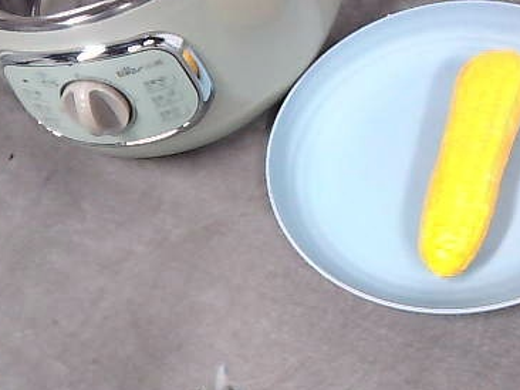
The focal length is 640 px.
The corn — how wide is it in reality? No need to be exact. around 3 centimetres
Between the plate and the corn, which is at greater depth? the plate
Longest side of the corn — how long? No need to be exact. around 13 centimetres
